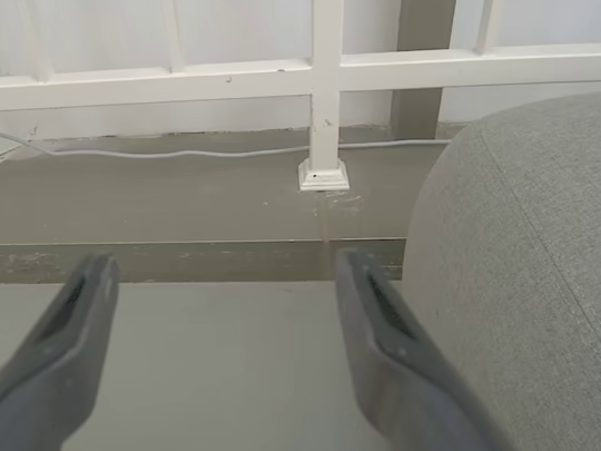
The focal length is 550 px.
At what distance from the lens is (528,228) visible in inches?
14.10

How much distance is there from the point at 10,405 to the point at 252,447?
542mm

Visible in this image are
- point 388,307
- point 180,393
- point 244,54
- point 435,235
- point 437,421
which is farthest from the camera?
point 244,54

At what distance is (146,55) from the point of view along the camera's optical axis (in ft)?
3.067

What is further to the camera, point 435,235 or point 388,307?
point 435,235

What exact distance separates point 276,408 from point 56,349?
0.561 m

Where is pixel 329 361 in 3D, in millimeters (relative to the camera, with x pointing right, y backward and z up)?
(33, -661, -161)

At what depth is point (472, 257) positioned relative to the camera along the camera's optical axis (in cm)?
39.0

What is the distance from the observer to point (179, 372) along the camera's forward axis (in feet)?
2.102

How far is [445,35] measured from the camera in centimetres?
90.5

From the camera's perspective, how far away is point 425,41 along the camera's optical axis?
90.6 centimetres

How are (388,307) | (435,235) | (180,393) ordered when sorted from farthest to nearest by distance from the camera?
(180,393) → (435,235) → (388,307)

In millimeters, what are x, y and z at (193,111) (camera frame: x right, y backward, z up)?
(-199, -998, 211)

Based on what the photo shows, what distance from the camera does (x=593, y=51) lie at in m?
0.743

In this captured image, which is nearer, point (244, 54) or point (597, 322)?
point (597, 322)

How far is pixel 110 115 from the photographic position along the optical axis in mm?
999

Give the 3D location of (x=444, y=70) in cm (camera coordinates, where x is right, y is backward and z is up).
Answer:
(18.1, -74.2, 19.8)

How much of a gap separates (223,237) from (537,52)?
1.515 ft

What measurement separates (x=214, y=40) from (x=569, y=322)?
780 mm

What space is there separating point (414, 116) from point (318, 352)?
47.9 centimetres

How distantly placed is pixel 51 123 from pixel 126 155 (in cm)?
20.7

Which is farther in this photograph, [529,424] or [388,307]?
[529,424]

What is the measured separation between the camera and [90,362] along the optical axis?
0.082 metres
